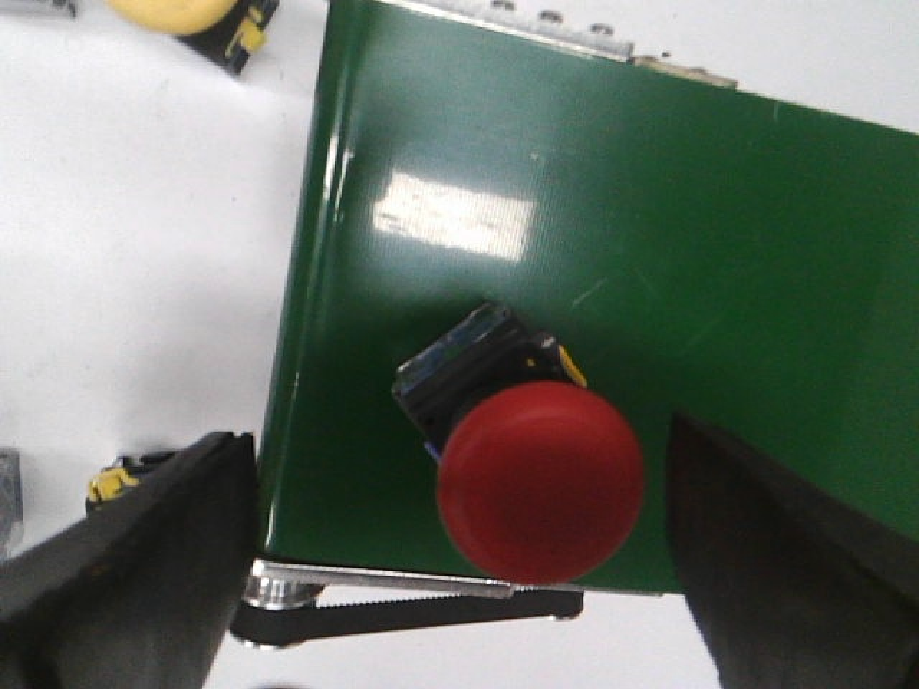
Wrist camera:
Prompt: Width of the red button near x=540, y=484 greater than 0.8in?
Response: Yep.

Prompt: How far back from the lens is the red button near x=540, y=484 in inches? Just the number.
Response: 5.1

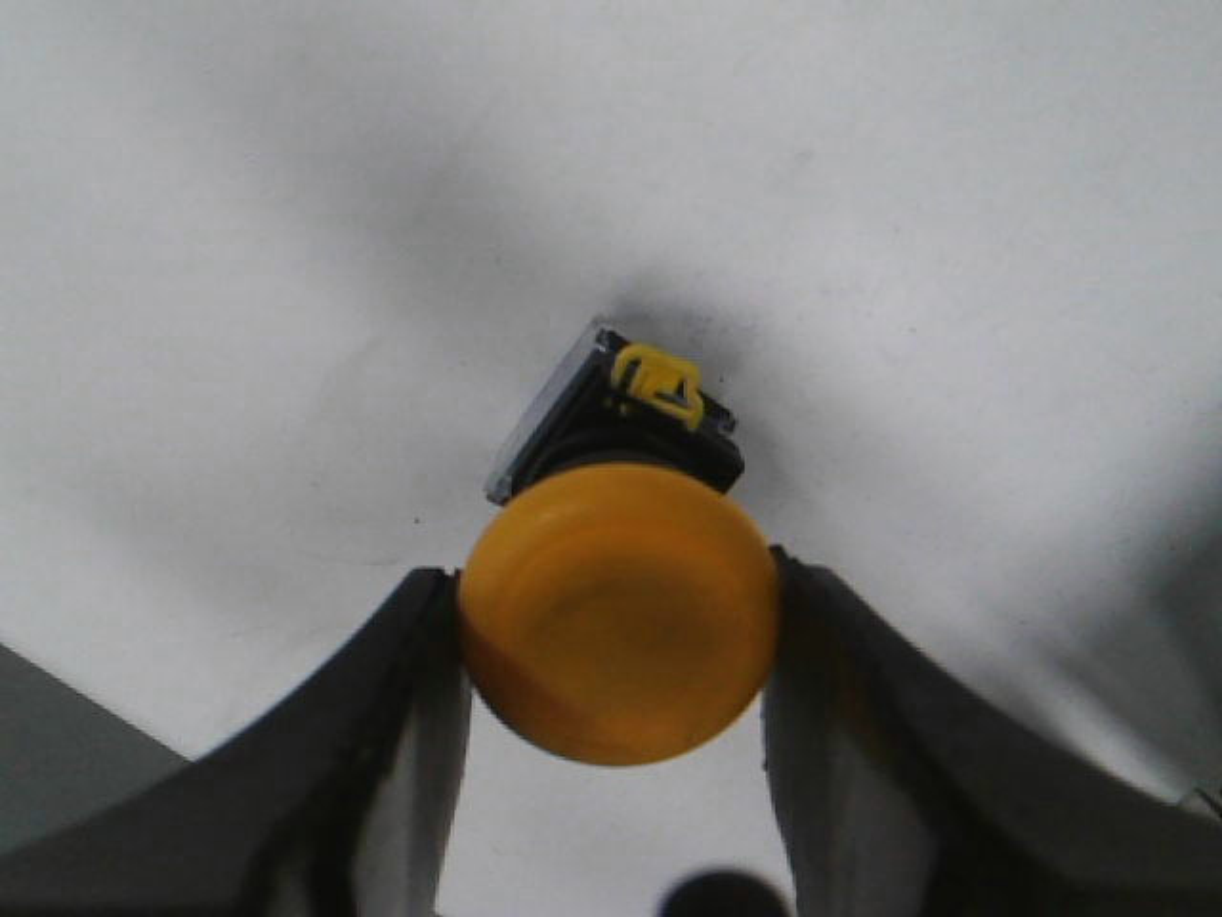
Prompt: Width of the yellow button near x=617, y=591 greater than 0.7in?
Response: Yep.

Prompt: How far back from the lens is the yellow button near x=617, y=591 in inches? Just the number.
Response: 4.4

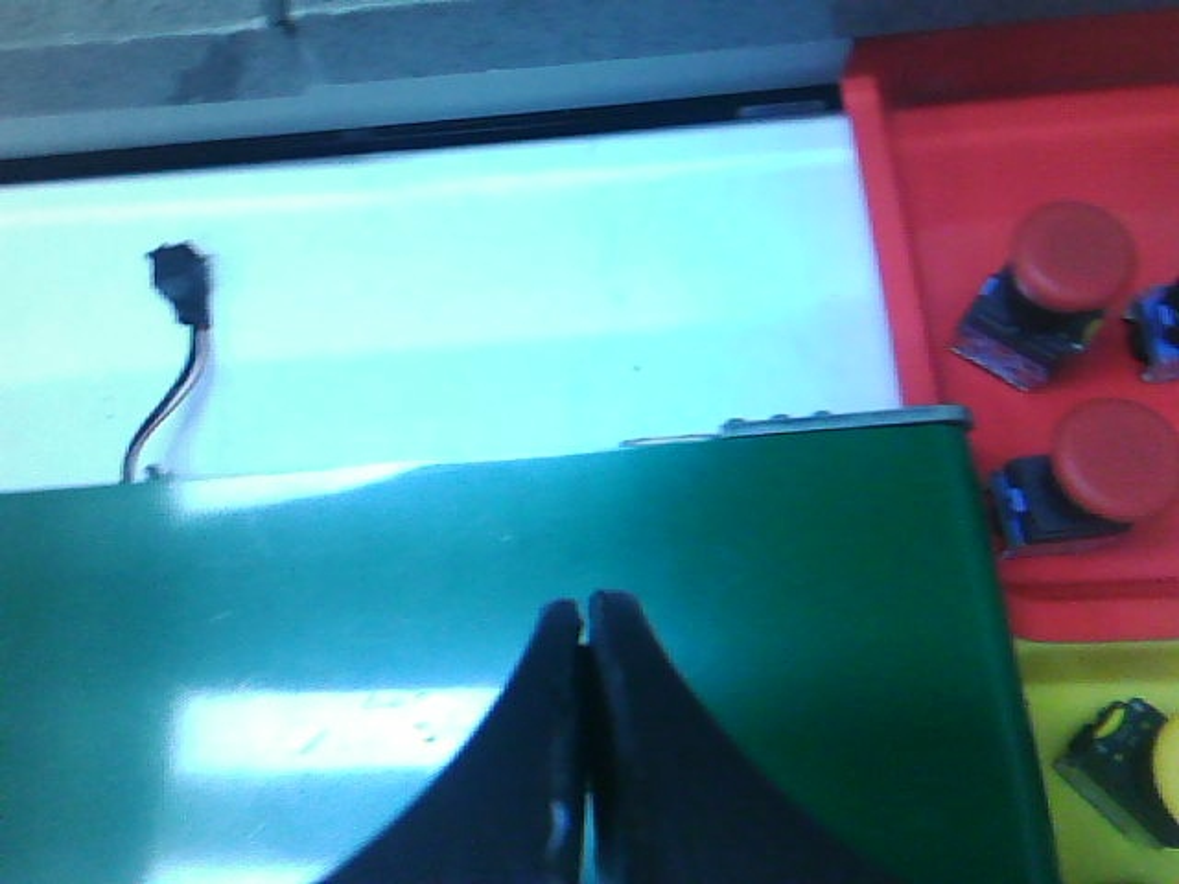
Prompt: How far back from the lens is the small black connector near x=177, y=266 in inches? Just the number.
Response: 15.6

